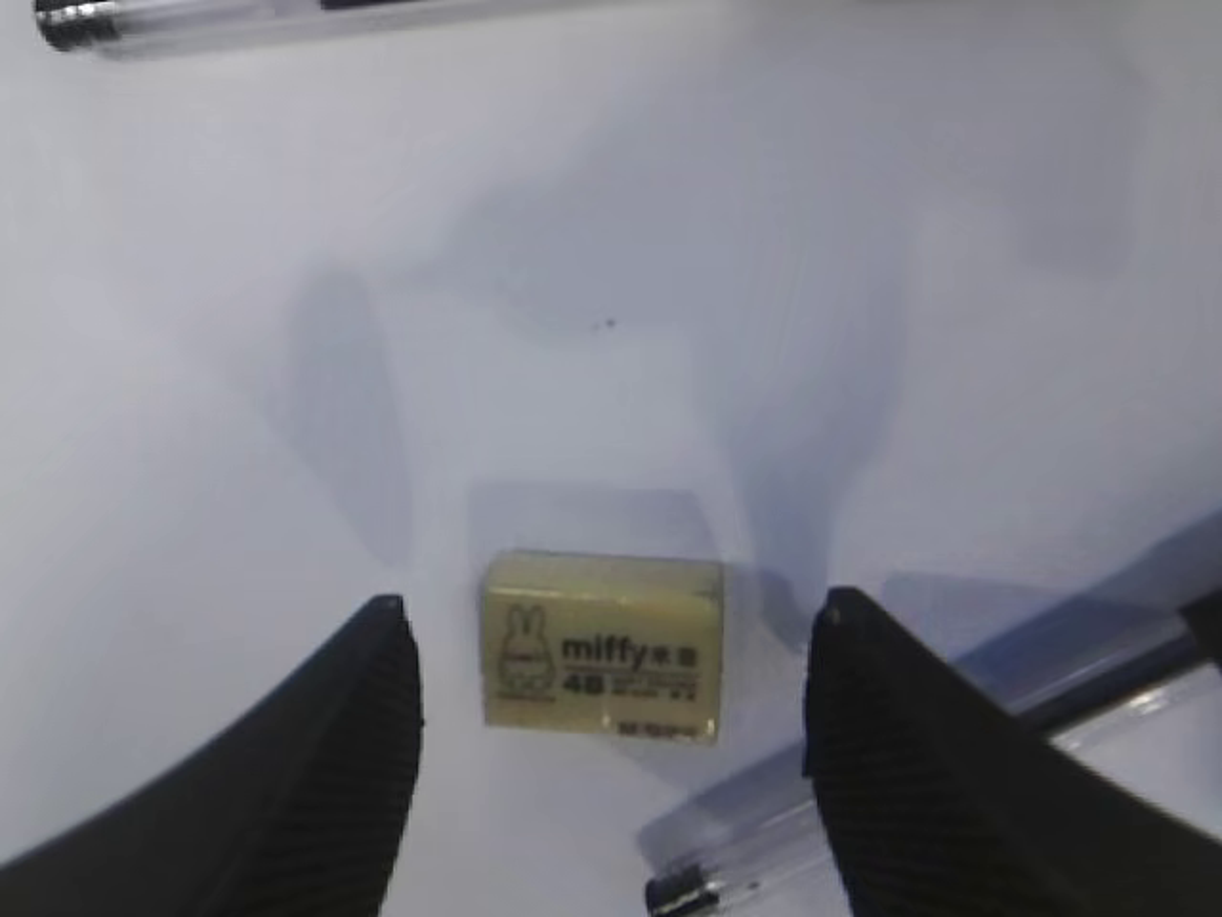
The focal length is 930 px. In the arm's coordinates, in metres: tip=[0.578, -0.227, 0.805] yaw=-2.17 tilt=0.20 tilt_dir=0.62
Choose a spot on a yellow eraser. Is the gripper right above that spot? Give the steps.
Yellow eraser: at (602, 642)
Where the gripper would land: (606, 615)
Offset right in the image ≈ -0.001 m
Offset up in the image ≈ -0.003 m
Image right, in the arm's axes = (cos(yaw), sin(yaw)) = (cos(-2.17), sin(-2.17)) = (-0.564, -0.826)
Image up, in the arm's axes = (-sin(yaw), cos(yaw)) = (0.826, -0.564)
Move = offset right · image right + offset up · image up = -0.001 · (-0.564, -0.826) + (-0.003) · (0.826, -0.564) = (-0.002, 0.003) m
Goal = tip + move = (0.578, -0.227) + (-0.002, 0.003) = (0.576, -0.224) m
Distance to move = √((-0.002)² + 0.003²) = 0.004 m
Lined up (within 0.02 m)? 0.004 < 0.02, so yes
